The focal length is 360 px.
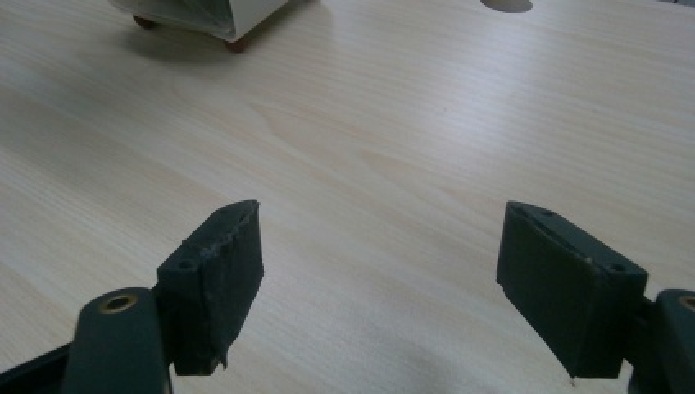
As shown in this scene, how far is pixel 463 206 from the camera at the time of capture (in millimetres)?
187

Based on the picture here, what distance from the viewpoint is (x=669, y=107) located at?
0.24 meters

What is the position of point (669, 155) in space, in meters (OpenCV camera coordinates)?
(0.194, -0.025, 0.213)

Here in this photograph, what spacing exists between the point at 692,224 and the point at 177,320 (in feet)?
0.78

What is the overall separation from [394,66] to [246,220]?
0.710ft

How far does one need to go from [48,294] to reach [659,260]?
0.28m

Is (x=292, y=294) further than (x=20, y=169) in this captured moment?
No

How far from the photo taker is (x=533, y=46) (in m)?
0.29

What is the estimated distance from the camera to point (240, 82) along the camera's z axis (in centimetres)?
25.1

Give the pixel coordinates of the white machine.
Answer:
[215,15]

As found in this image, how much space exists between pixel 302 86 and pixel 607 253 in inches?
8.52

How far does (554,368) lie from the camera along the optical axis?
0.14 meters

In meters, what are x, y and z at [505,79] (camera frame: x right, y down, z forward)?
(0.116, -0.085, 0.259)

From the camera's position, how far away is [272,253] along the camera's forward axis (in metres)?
0.17

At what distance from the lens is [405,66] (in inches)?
10.52

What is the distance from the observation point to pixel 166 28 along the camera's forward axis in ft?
0.97

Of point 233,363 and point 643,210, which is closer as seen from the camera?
point 233,363

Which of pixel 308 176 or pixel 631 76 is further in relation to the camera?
pixel 631 76
